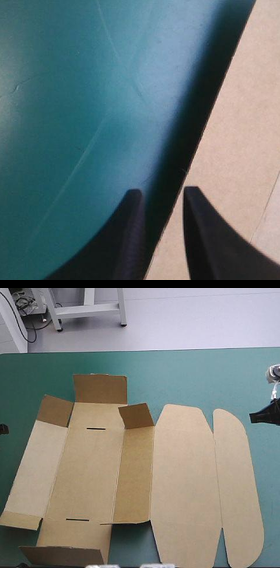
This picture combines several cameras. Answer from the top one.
Q1. Find the distance between pixel (207, 22) and the camera.
A1. 23.0 cm

Q2. What depth does the camera see pixel (97, 201) at?
A2. 24.6 cm

Q3. is the camera less than 40 cm away from pixel (35, 109)
Answer yes or no.
A3. yes

Q4. In terms of distance to the camera, which is greater: pixel (188, 218) or pixel (236, 40)?
A4. pixel (236, 40)

Q5. Give the depth of pixel (35, 136) relative to the camera.
A5. 23.1 cm

Q6. Give the depth of pixel (205, 43) relative to the camera.
A6. 23.2 cm

